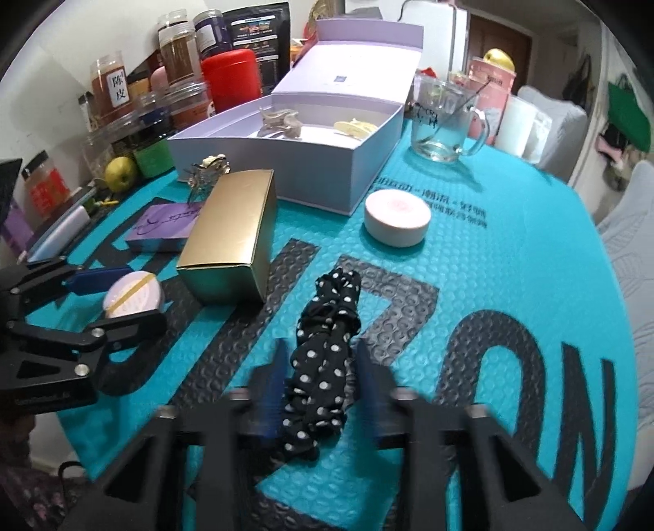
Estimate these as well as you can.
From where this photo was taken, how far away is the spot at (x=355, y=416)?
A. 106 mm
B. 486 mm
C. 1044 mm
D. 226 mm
A. 106 mm

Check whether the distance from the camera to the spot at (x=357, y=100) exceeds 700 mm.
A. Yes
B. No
B. No

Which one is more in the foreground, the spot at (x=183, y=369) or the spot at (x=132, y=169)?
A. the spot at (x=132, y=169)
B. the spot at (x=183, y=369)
B. the spot at (x=183, y=369)

